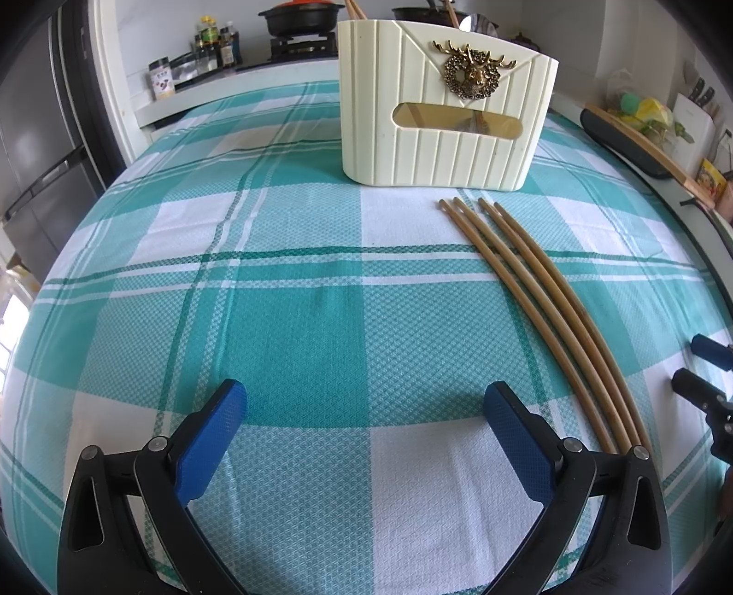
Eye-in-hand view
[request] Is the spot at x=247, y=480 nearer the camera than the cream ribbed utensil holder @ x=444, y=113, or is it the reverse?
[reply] The spot at x=247, y=480.
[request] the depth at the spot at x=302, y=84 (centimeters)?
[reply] Around 45.0 cm.
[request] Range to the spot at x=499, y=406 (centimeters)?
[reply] Around 9.1 cm.
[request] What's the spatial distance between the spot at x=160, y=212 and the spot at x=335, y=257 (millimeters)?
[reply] Around 177 mm.
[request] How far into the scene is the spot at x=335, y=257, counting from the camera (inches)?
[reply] Around 6.1 in.
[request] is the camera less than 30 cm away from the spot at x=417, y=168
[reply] Yes.
